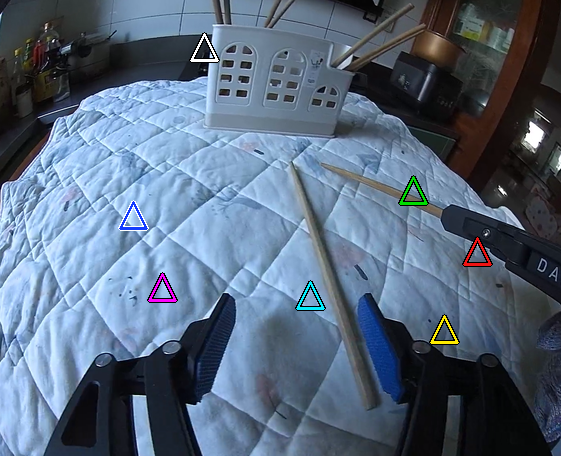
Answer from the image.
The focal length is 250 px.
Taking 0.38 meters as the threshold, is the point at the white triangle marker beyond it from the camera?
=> Yep
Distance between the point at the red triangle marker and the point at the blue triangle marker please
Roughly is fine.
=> 0.36 meters
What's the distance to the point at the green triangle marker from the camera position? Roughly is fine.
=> 0.29 meters
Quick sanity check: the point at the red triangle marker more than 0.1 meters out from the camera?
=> Yep
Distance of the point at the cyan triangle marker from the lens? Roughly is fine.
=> 0.16 meters
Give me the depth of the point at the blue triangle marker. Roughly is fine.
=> 0.18 meters
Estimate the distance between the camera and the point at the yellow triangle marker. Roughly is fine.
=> 0.15 meters
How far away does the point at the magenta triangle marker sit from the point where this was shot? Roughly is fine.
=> 0.14 meters
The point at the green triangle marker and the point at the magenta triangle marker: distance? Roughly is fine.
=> 0.30 meters
